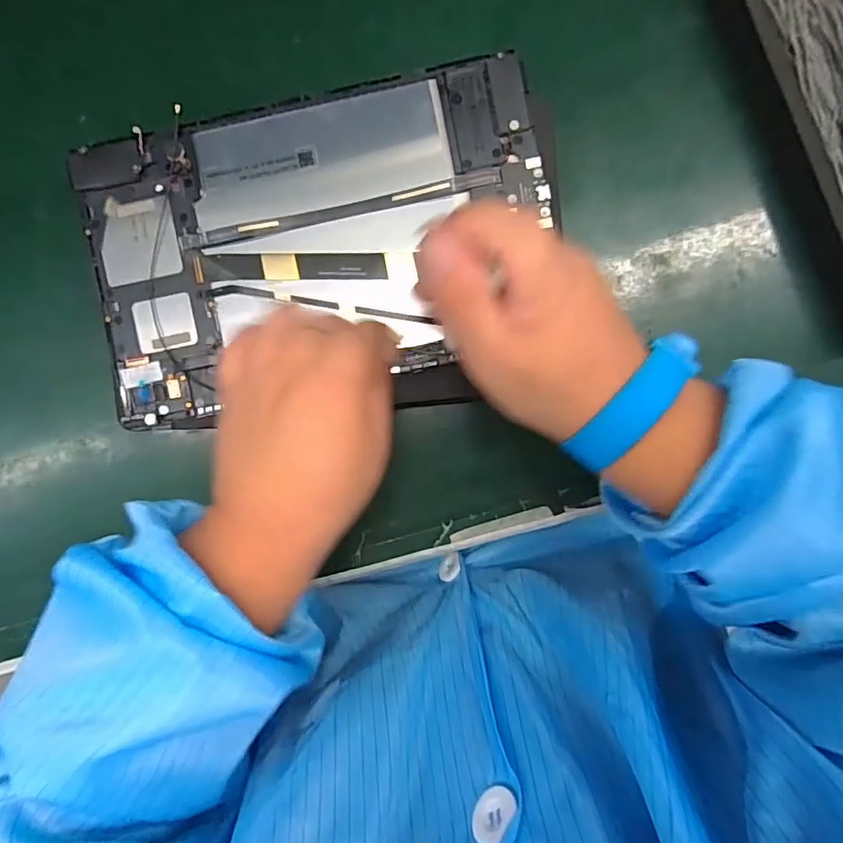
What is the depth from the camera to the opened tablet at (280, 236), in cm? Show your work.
Opposite edges: (101, 303), (559, 211)
True size parallel to the image plane ≈ 24.5 cm
Size in the image = √((559 - 101)² + (303 - 211)²) = 467 px
Focal length ≈ 530 px
Distance from the camera = focal length × true size / size in the image = 530 × 24.5 / 467 = 27.8 cm
